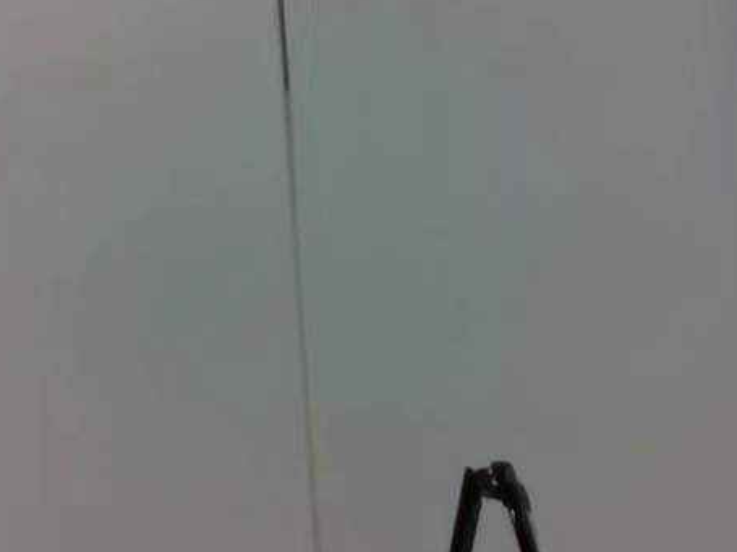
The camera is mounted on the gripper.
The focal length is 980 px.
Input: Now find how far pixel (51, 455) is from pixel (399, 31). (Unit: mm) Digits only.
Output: 382
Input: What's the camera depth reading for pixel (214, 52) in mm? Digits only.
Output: 705
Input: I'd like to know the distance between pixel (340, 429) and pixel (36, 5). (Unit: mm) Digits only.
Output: 377
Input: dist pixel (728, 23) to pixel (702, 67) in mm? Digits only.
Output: 40
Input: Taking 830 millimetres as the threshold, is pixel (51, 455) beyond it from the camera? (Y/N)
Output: N.
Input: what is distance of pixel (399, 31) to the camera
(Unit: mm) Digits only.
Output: 713
